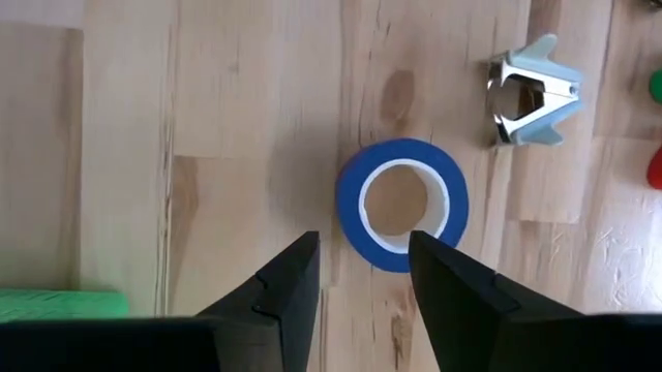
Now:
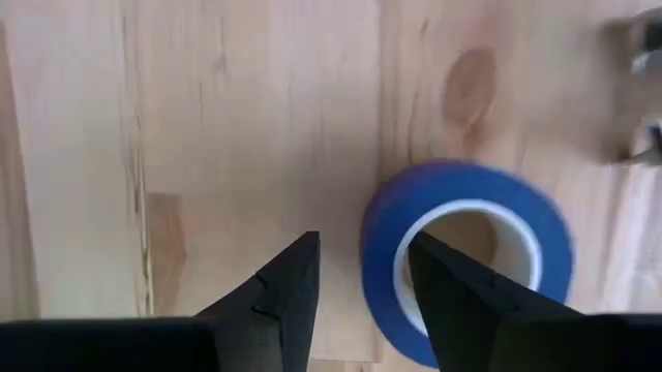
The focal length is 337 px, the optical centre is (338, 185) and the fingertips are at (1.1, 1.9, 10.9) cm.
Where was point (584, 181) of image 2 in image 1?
[471, 159]
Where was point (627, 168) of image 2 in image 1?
[495, 152]
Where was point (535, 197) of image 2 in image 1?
[444, 158]
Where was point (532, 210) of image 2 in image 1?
[442, 166]
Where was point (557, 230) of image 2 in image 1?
[459, 180]
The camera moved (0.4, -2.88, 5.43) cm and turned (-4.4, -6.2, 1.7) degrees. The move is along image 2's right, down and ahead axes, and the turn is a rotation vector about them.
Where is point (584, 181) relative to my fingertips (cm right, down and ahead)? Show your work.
Same point in image 1: (471, 159)
Lens distortion: small
Without the rotation = (471, 159) rotated by (4.4, 6.2, -1.7) degrees = (515, 126)
Shift in x = 515 - 584 = -69 px
Pixels from centre = 515 - 338 = 177 px
Depth = (focal length × move right - pixels from centre × move ahead) / shift = (337 × 0.4 - 177 × 5.43) / (-69) = (134.8 - 961.11) / (-69) = -826.31 / (-69) = 12.0 cm
Right of the camera = (x - centre x) × depth / focal length = (584 - 338) × 12.0 / 337 = 8.8 cm
Down from the camera = (y - centre y) × depth / focal length = (181 - 185) × 12.0 / 337 = -0.1 cm
From the fingertips = (right, down, depth) - fingertips = (8.8, -0.1, 12.0) - (1.1, 1.9, 10.9) = (7.7, -2.0, 1.1) cm
Would the fingertips close on that exact spot? no
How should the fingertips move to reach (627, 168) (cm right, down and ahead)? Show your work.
Same point in image 1: (495, 152)
Lens distortion: small
Without the rotation = (495, 152) rotated by (4.4, 6.2, -1.7) degrees = (543, 117)
Shift in x = 543 - 627 = -84 px
Pixels from centre = 543 - 338 = 205 px
Depth = (focal length × move right - pixels from centre × move ahead) / shift = (337 × 0.4 - 205 × 5.43) / (-84) = (134.8 - 1113.15) / (-84) = -978.35 / (-84) = 11.6 cm
Right of the camera ≈ 10.1 cm
Down from the camera ≈ -0.6 cm
From the fingertips = (right, down, depth) - fingertips = (10.1, -0.6, 11.6) - (1.1, 1.9, 10.9) = (9.0, -2.5, 0.7) cm
Would the fingertips close on that exact spot? no
